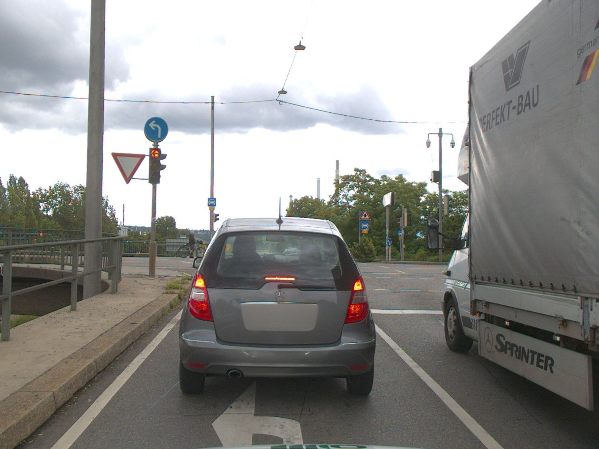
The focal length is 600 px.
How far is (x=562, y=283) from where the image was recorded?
4488 mm

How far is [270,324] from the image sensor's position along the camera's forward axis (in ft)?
17.0

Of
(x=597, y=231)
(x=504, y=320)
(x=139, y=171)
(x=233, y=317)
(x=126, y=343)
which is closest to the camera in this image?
(x=597, y=231)

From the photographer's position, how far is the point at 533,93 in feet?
16.1

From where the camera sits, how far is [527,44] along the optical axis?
516 cm

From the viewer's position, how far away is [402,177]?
6181cm

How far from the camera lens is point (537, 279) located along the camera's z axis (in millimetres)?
4942

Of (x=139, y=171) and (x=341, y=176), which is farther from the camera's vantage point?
(x=341, y=176)

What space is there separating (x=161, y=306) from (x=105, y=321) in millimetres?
1789

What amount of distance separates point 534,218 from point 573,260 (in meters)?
0.64

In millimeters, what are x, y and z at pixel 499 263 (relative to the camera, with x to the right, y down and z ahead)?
(1844, 346, 5603)

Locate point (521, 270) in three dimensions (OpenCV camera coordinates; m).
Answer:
(1.89, 0.37, 5.20)

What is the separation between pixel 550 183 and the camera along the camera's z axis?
4.58m

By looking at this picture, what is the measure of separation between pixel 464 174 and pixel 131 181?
9.88 m

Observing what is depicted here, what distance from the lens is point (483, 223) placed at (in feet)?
20.4

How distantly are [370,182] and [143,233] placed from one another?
41389mm

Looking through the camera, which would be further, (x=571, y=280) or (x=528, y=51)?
(x=528, y=51)

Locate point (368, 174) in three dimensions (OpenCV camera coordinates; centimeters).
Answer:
(856, -594, 7565)

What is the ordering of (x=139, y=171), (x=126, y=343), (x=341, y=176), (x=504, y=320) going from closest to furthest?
(x=504, y=320), (x=126, y=343), (x=139, y=171), (x=341, y=176)

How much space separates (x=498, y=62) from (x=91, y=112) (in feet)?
26.7

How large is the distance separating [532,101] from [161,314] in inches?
252

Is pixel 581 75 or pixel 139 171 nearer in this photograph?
pixel 581 75

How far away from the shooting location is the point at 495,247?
5.81 metres
